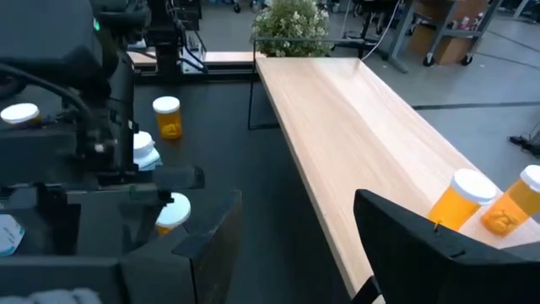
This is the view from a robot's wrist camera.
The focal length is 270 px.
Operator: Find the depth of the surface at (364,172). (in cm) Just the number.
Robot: 27.4
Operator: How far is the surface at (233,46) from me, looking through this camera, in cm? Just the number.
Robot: 289.2
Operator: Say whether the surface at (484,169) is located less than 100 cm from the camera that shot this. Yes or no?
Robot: no
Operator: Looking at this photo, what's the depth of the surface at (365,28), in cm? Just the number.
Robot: 310.1
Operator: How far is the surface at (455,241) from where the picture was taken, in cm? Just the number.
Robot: 6.4
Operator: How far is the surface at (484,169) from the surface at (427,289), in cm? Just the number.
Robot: 223.8
